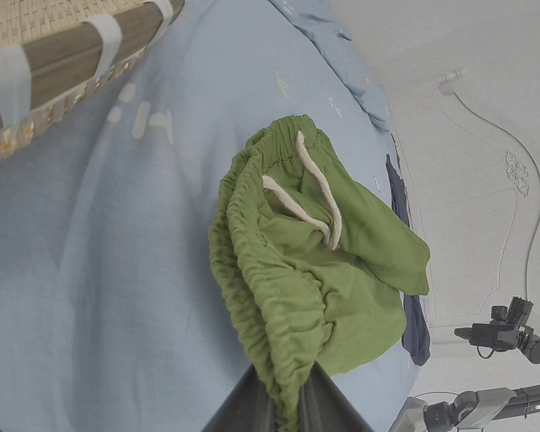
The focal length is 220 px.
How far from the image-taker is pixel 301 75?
360 millimetres

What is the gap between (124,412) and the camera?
0.234 feet

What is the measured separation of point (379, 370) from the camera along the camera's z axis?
0.957ft

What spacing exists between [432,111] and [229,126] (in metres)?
1.323

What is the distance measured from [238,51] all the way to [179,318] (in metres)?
0.283

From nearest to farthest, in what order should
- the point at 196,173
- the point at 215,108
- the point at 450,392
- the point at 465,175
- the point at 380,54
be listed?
the point at 196,173 → the point at 215,108 → the point at 450,392 → the point at 465,175 → the point at 380,54

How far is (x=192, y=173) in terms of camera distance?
147 mm

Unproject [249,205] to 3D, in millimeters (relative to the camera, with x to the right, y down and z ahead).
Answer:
(-10, -6, 112)

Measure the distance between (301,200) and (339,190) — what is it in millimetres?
42

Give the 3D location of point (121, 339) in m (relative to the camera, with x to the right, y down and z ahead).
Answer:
(-0.074, 0.058, 0.086)

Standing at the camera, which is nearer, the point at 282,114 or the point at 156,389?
the point at 156,389

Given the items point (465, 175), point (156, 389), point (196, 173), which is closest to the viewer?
point (156, 389)

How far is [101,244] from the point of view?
0.307ft

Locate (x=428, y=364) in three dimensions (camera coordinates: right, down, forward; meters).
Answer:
(0.680, 0.621, 0.670)

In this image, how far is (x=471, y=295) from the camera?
0.653 metres

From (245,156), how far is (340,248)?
5.19 inches

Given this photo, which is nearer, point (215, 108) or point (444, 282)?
point (215, 108)

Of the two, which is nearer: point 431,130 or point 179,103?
point 179,103

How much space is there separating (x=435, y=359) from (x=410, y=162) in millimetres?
958

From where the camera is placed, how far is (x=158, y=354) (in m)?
0.096

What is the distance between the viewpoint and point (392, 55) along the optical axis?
4.483 ft

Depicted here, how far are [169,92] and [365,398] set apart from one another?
1.377 ft

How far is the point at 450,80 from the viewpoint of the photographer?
0.939 m
